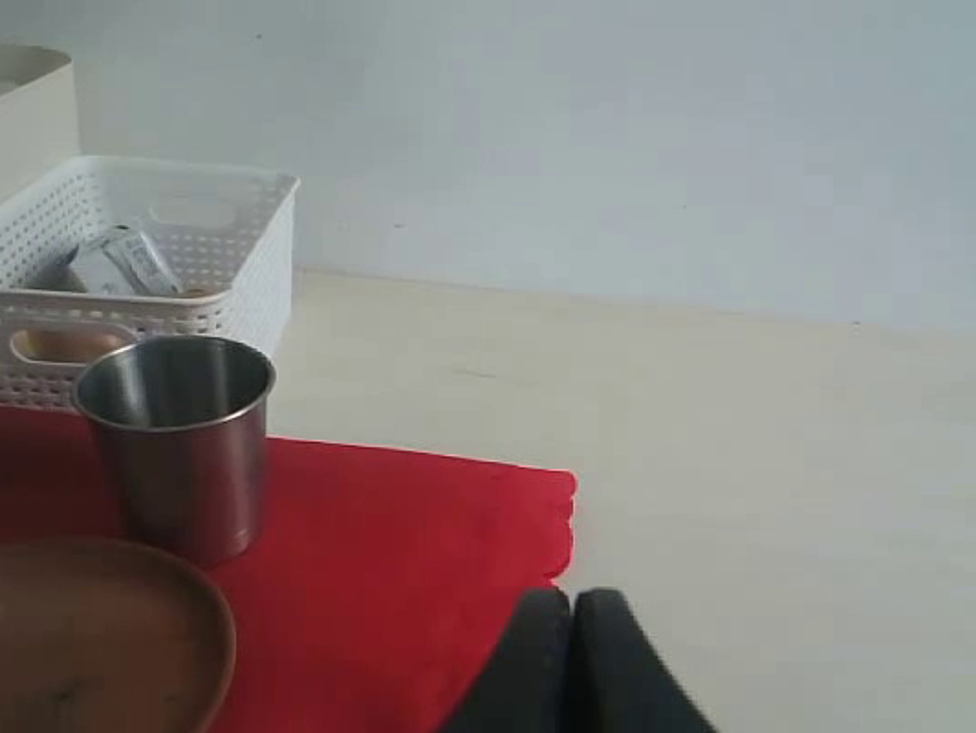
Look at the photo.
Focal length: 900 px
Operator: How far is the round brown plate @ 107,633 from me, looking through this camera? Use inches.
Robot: 14in.
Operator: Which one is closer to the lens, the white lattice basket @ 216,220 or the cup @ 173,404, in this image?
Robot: The cup.
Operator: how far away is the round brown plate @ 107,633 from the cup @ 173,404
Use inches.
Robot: 4in.
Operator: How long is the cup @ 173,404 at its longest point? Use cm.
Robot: 9cm.
